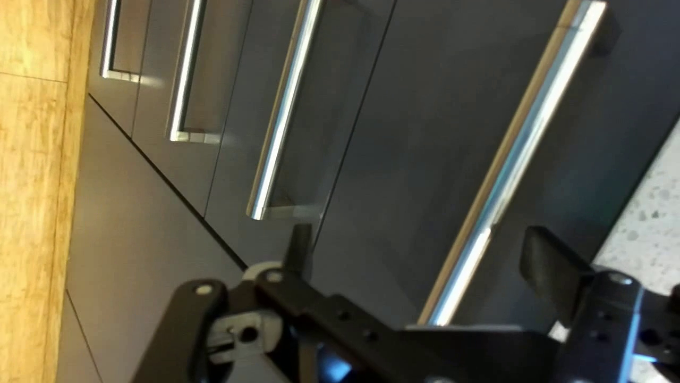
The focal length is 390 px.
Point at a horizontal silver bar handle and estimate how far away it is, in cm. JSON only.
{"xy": [581, 16], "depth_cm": 14.3}
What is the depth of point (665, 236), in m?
0.14
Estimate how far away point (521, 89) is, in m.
0.19
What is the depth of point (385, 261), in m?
0.25
